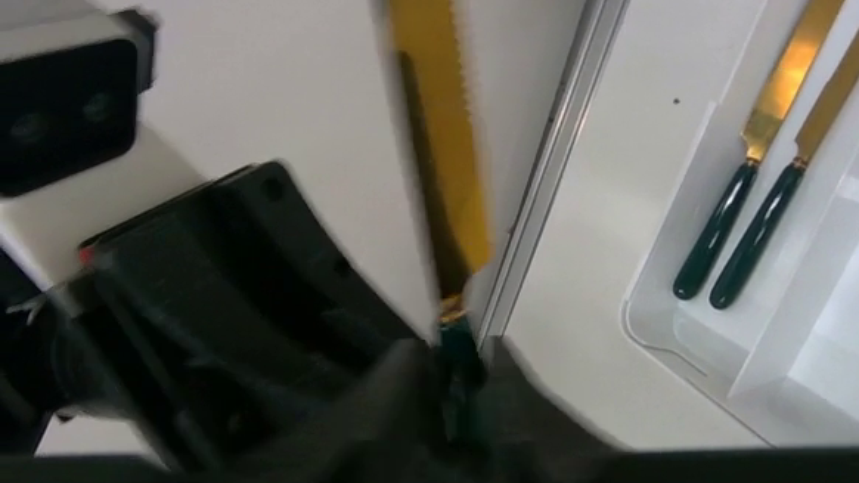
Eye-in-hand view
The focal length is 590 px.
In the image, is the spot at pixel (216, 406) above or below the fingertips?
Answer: In the image, the spot at pixel (216, 406) is below the fingertips.
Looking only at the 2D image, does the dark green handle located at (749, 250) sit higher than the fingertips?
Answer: Yes.
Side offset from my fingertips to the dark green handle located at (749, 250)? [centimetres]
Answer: 14.9 centimetres to the right, approximately.
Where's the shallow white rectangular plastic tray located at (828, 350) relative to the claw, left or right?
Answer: Right, that's it.
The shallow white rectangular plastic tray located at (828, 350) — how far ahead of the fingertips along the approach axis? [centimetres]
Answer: 6.0 centimetres ahead.
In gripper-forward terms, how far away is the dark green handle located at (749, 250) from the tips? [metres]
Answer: 0.122 metres forward.
